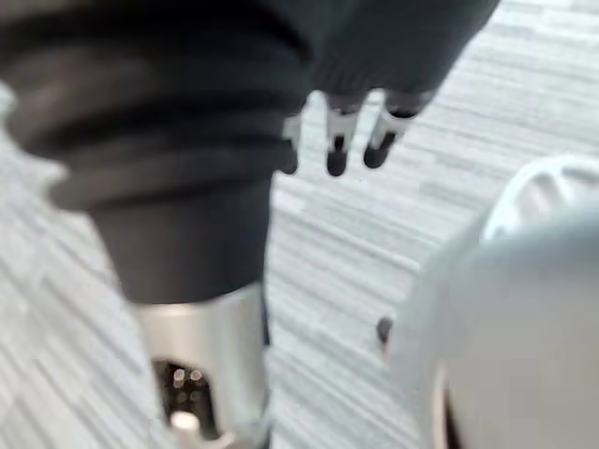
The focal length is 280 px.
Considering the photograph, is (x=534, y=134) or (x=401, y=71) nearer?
(x=401, y=71)

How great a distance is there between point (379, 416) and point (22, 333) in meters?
1.080

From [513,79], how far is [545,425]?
0.733 meters

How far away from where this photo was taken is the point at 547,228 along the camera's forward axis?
4.71 inches

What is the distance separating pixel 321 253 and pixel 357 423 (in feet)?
1.091

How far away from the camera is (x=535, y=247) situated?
11.6cm

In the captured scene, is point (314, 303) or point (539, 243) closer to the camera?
point (539, 243)

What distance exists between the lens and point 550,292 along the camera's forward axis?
10.0cm

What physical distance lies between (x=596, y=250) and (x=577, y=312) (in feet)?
0.071

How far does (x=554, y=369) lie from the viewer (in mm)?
93

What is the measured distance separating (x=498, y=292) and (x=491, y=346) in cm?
2.3

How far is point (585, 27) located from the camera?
554mm

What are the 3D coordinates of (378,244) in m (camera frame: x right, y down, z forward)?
(0.184, 0.020, 0.600)

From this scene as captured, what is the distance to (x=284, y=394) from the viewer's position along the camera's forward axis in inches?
23.05

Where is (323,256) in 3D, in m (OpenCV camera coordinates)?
(0.071, 0.049, 0.642)

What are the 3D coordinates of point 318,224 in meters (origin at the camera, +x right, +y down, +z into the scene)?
(0.064, -0.024, 0.672)

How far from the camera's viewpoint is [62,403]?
2.472 ft

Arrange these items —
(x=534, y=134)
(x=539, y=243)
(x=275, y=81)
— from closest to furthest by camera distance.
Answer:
(x=275, y=81)
(x=539, y=243)
(x=534, y=134)

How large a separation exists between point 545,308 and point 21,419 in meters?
1.221

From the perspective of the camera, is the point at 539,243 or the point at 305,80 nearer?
the point at 305,80

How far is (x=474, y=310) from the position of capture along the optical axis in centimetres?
13.7

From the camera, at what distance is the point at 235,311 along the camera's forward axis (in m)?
0.055

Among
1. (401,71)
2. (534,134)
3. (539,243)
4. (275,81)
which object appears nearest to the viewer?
(275,81)
